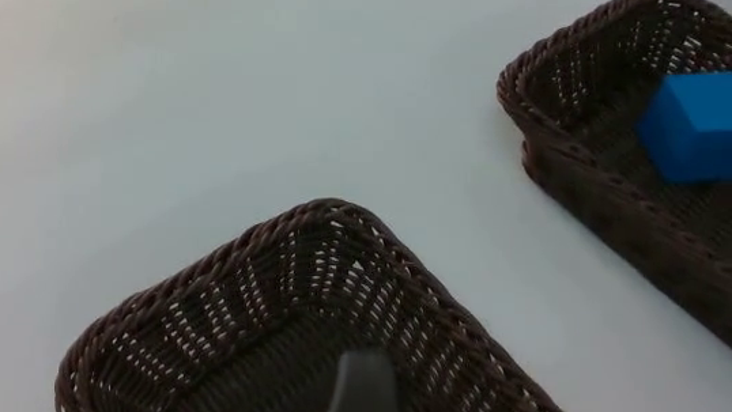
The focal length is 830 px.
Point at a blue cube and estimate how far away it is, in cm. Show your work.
Pixel: (685, 127)
Edges: (684, 75), (684, 181)
Apparent size = 181 − 75 = 106 px
Actual size ≈ 6.8 cm
Distance = focal length × actual size / apparent size = 830 × 6.8 / 106 = 53.2 cm
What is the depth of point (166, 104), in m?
0.587
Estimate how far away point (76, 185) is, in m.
0.537
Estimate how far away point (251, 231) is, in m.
0.451
